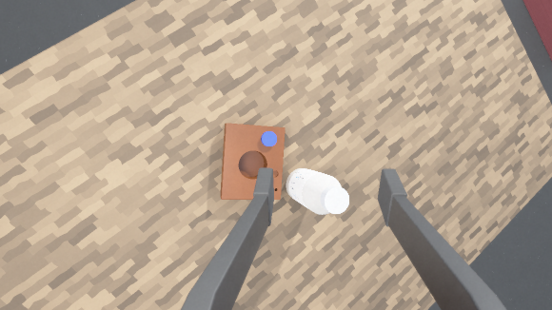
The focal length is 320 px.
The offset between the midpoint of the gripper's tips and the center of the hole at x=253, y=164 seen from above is 0.9 cm.
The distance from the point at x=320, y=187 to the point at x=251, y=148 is 11.4 cm.
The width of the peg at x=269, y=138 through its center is 2.1 cm.
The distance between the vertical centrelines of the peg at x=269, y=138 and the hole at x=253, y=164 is 4.0 cm.
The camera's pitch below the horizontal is 77°.
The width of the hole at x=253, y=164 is 3.8 cm.
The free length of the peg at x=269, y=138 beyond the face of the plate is 0.7 cm.
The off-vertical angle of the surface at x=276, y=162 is 90°.
